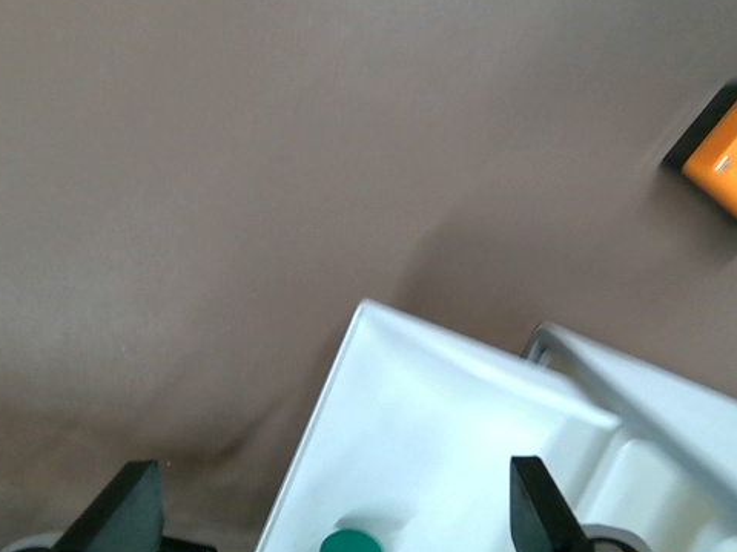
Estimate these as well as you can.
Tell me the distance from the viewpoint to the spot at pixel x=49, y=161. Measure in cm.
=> 39.8 centimetres
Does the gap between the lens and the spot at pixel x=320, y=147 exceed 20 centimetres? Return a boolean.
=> True
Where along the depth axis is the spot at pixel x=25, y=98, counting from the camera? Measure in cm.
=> 38.8 centimetres
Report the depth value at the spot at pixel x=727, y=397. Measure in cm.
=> 44.6 centimetres
